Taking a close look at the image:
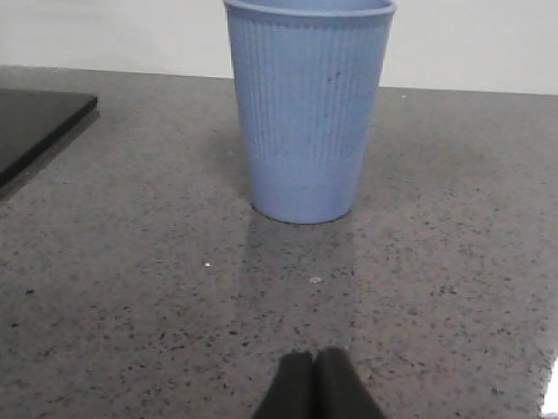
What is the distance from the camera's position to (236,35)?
273 millimetres

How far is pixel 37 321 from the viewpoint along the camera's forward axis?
0.240 metres

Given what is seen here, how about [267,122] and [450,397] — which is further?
[267,122]

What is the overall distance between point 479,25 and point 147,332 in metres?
0.430

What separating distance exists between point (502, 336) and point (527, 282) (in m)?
0.047

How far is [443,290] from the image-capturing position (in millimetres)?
267

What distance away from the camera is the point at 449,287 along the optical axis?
26.9 centimetres

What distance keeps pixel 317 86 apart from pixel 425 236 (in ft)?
0.323

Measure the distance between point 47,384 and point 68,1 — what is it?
16.75 inches

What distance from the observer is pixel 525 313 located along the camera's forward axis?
10.01 inches

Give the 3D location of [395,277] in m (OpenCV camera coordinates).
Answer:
(0.053, 0.031, 0.274)

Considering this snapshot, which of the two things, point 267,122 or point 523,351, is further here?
point 267,122

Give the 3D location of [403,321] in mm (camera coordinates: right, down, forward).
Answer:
(51, 46, 246)

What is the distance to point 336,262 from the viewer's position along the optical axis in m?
0.284

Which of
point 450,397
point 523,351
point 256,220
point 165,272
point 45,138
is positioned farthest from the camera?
point 45,138

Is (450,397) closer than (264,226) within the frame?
Yes

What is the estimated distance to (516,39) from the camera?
1.770ft

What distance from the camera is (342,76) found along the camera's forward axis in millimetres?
268

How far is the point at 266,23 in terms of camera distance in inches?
10.09

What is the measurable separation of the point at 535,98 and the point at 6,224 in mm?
447

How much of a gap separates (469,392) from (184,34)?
0.434 metres

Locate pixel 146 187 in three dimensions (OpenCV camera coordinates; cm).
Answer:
(-7.6, -1.3, 35.5)

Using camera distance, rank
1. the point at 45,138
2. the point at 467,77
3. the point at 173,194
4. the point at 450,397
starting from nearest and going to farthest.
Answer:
the point at 450,397 → the point at 173,194 → the point at 45,138 → the point at 467,77
